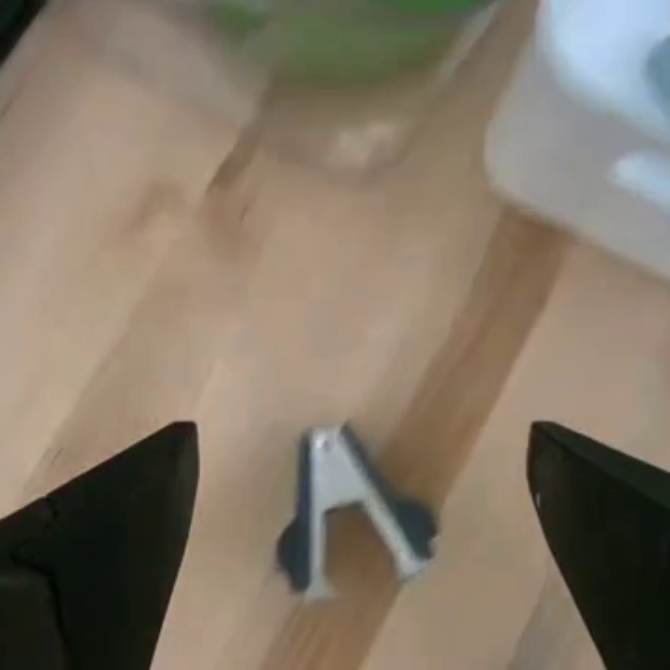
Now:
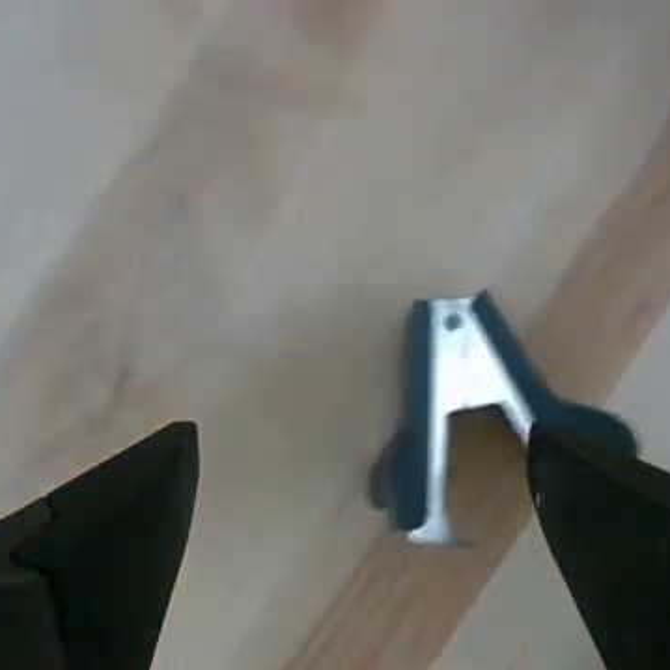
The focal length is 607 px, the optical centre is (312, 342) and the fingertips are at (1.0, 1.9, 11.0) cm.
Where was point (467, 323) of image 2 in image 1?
[337, 445]
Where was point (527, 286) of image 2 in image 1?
[379, 422]
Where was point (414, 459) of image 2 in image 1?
[300, 541]
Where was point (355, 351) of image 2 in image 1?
[262, 472]
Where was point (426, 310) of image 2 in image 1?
[308, 437]
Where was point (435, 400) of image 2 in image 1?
[315, 500]
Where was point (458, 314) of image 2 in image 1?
[330, 439]
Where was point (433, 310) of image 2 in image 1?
[313, 436]
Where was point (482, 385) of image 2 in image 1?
[348, 488]
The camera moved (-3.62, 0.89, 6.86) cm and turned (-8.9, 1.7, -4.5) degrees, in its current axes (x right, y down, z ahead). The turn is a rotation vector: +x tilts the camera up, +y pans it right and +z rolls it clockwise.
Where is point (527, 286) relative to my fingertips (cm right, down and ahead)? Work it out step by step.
Same point in image 1: (379, 422)
Lens distortion: small
Corrected for the turn = (379, 422) rotated by (8.9, -1.7, 4.5) degrees = (358, 331)
Parallax in x = 358 − 527 = -169 px
Pixels from centre = 358 − 312 = 46 px
Depth = (focal length × move right − pixels from centre × move ahead) ÷ parallax = (607 × (-3.62) − 46 × 6.86) ÷ (-169) = (-2197.34 − 315.56) ÷ (-169) = -2512.9 ÷ (-169) = 14.9 cm
Right of the camera = (x − centre x) × depth ÷ focal length = (527 − 312) × 14.9 ÷ 607 = 5.3 cm
Down from the camera = (y − centre y) × depth ÷ focal length = (286 − 342) × 14.9 ÷ 607 = -1.4 cm
From the fingertips = (right, down, depth) − fingertips = (5.3, -1.4, 14.9) − (1.0, 1.9, 11.0) = (4.3, -3.3, 3.9) cm
Would the fingertips close on that exact spot? no
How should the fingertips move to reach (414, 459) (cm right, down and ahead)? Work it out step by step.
Same point in image 1: (300, 541)
Lens distortion: small
Corrected for the turn = (300, 541) rotated by (8.9, -1.7, 4.5) degrees = (271, 439)
Parallax in x = 271 − 414 = -143 px
Pixels from centre = 271 − 312 = -41 px
Depth = (focal length × move right − pixels from centre × move ahead) ÷ parallax = (607 × (-3.62) − (-41) × 6.86) ÷ (-143) = (-2197.34 − (-281.26)) ÷ (-143) = -1916.08 ÷ (-143) = 13.4 cm
Right of the camera = (x − centre x) × depth ÷ focal length = (414 − 312) × 13.4 ÷ 607 = 2.3 cm
Down from the camera = (y − centre y) × depth ÷ focal length = (459 − 342) × 13.4 ÷ 607 = 2.6 cm
From the fingertips = (right, down, depth) − fingertips = (2.3, 2.6, 13.4) − (1.0, 1.9, 11.0) = (1.3, 0.7, 2.4) cm
Would the fingertips close on that exact spot? no
